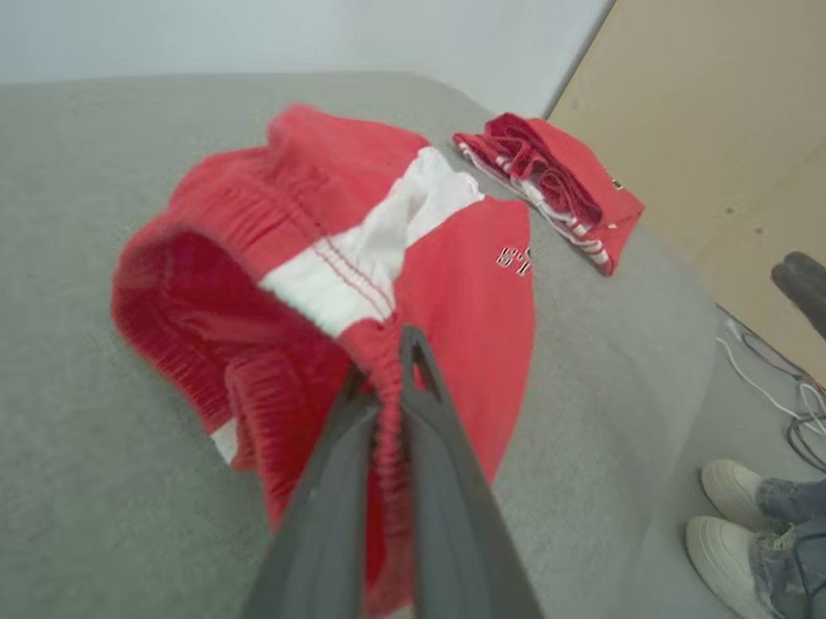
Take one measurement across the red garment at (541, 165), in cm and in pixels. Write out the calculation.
Real span ≈ 17.5 cm
Opposite edges: (489, 121), (627, 237)
Span in the image = sqrt((627 - 489)^2 + (237 - 121)^2) = 180 px
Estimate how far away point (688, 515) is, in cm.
68.9
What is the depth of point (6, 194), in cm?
18.5
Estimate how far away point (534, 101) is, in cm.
109.8
